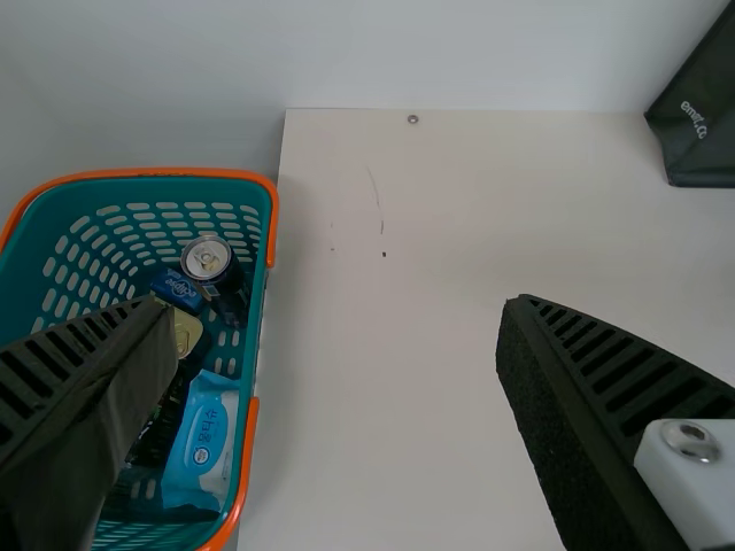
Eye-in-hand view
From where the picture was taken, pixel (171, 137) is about 64.9 cm away.
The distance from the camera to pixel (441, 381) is 44.3 cm.
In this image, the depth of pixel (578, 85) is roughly 57.1 cm.
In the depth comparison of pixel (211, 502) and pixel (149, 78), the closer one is pixel (211, 502).
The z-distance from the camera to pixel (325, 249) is 50.9 cm.
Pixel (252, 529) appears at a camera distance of 38.4 cm.
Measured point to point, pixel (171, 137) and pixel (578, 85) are 56.3 cm apart.
